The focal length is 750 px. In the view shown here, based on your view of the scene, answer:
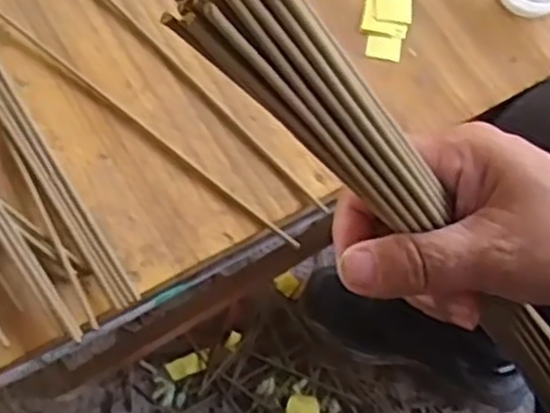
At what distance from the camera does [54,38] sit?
1.404 ft

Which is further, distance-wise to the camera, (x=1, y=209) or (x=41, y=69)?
(x=41, y=69)

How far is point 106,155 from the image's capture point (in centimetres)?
40.4

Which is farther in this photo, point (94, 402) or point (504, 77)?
point (94, 402)

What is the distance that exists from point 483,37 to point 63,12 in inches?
9.89

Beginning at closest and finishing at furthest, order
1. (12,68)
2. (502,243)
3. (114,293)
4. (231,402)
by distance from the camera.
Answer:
1. (502,243)
2. (114,293)
3. (12,68)
4. (231,402)

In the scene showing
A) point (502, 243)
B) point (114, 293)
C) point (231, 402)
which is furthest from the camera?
point (231, 402)

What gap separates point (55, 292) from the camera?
1.201 feet

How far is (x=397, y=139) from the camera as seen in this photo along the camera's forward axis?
246 mm

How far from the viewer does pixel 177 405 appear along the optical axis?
2.540ft

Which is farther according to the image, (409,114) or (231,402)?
(231,402)

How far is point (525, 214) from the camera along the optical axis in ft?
0.833

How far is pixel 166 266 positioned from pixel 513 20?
25.8 centimetres

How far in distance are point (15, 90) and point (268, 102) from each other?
0.227m

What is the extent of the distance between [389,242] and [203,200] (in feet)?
0.525

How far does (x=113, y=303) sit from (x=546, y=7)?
0.992 ft

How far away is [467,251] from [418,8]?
243 millimetres

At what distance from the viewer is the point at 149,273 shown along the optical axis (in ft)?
1.245

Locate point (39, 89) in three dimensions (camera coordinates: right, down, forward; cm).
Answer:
(-13.1, -6.6, 41.5)

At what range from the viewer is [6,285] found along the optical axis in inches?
14.44

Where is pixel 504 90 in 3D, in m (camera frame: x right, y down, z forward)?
(0.135, -0.069, 0.438)

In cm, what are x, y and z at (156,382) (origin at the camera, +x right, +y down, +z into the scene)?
(-12.2, 18.2, 78.0)

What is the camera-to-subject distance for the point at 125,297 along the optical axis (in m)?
0.373
